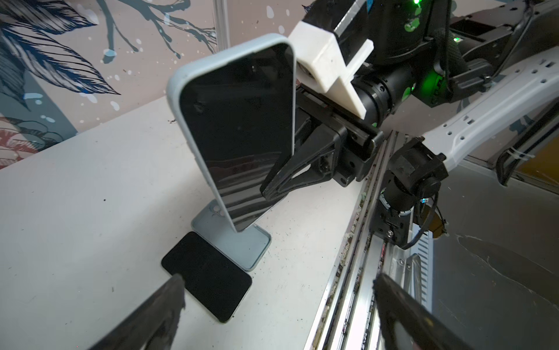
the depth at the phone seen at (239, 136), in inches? approximately 4.6in
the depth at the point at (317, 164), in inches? approximately 7.4in
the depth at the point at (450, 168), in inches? approximately 13.3in
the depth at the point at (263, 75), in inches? approximately 4.1in
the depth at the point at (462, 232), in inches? approximately 16.5in
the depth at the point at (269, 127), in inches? approximately 5.1in
